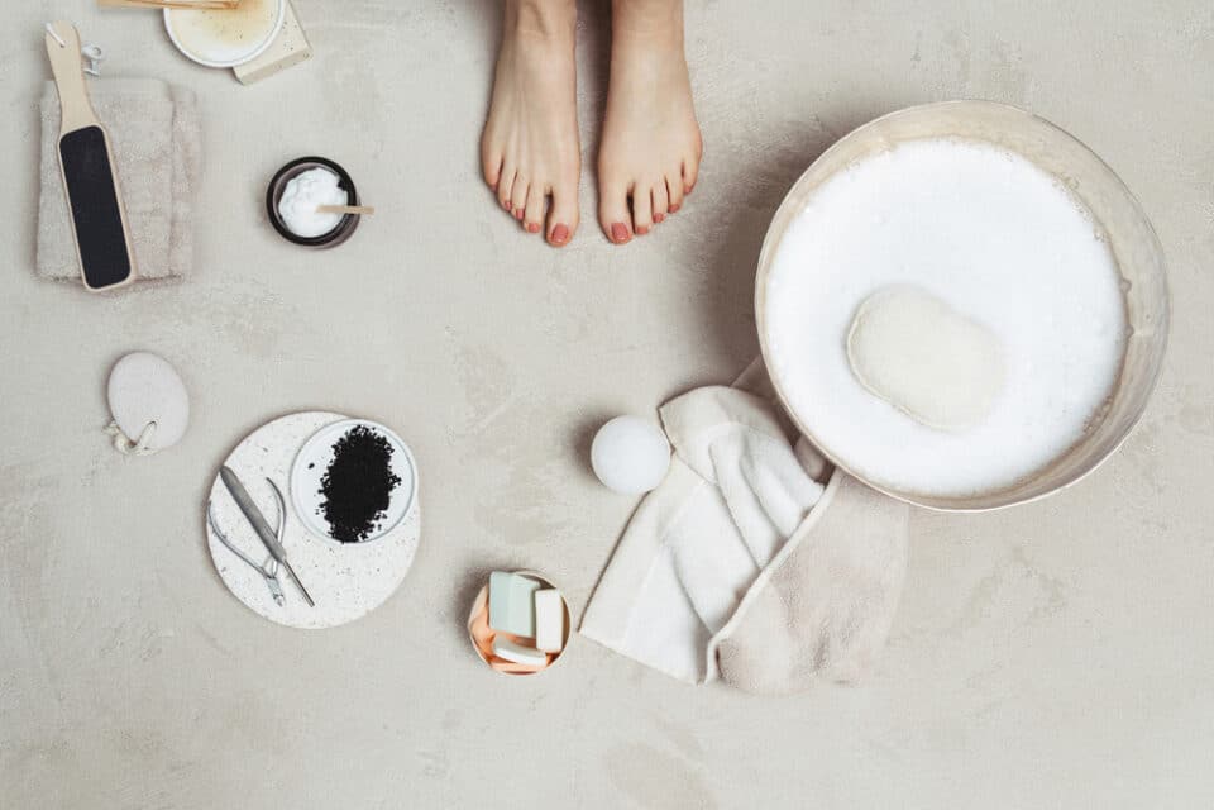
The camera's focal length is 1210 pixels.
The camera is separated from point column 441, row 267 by 109.6 cm.
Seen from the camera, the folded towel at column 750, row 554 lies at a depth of 104.2 cm.
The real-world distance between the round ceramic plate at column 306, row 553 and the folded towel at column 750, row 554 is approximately 38.3 cm.
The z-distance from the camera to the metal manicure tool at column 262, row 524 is 104.4 cm.
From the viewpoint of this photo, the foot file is 103.7 cm away.
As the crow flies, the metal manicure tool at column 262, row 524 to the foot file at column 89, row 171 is 33.6 cm.
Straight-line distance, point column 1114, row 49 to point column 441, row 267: 65.4 cm.
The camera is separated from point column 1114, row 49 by 112.6 cm.
